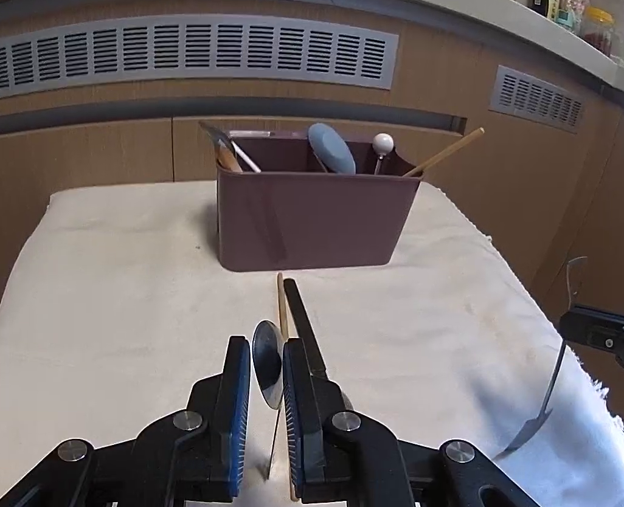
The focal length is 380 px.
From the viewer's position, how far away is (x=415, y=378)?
0.905ft

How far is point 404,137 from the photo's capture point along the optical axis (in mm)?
529

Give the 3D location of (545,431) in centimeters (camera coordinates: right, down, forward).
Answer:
(19.7, 14.4, 23.8)

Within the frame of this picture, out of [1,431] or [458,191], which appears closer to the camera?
[1,431]

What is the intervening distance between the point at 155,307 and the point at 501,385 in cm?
30.1

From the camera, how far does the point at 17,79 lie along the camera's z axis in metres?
0.316

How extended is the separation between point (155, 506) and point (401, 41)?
0.531 m

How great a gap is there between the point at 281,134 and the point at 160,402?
264 millimetres

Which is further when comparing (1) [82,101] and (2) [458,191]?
(2) [458,191]

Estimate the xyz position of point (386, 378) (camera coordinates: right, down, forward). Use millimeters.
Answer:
(59, 95, 273)

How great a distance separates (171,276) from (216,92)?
23.9 centimetres

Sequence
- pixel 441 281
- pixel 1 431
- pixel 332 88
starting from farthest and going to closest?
pixel 332 88
pixel 441 281
pixel 1 431

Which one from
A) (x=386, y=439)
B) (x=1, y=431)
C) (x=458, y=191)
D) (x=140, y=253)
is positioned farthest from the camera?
(x=458, y=191)

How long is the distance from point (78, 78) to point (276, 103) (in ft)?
0.835

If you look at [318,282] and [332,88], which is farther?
[332,88]

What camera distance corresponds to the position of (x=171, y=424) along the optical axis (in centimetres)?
7.1

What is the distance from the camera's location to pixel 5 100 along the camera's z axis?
324mm

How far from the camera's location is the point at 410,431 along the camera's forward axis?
0.237 metres

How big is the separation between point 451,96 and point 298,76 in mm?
243

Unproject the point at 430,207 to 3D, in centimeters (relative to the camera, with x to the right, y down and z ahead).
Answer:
(16.3, -6.1, 49.2)

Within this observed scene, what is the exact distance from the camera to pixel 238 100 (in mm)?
439

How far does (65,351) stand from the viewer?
235 mm

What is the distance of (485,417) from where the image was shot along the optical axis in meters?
0.250
